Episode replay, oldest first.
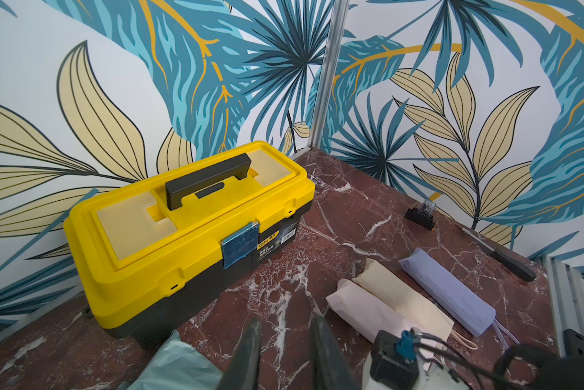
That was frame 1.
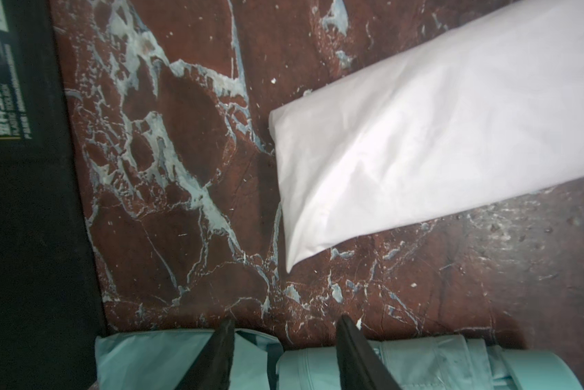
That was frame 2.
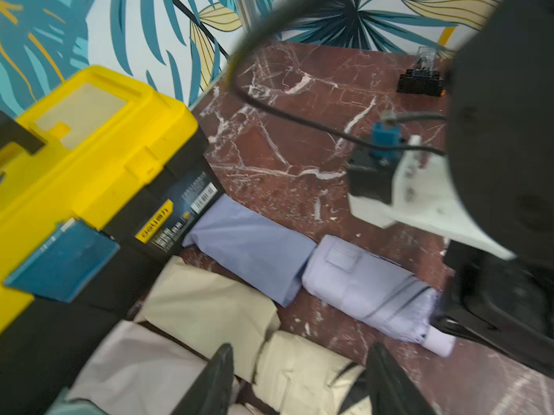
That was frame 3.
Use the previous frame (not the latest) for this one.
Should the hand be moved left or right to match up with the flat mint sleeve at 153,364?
left
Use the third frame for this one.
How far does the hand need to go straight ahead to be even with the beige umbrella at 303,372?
roughly 8.8 centimeters
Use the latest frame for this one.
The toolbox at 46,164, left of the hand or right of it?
left
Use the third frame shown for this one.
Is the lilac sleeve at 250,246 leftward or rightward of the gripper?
left
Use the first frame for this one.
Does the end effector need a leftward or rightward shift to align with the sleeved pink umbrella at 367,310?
right
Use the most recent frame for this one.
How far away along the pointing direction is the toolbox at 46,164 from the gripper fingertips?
roughly 16.9 centimeters
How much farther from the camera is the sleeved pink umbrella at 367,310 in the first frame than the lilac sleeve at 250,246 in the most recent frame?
6.3 centimeters
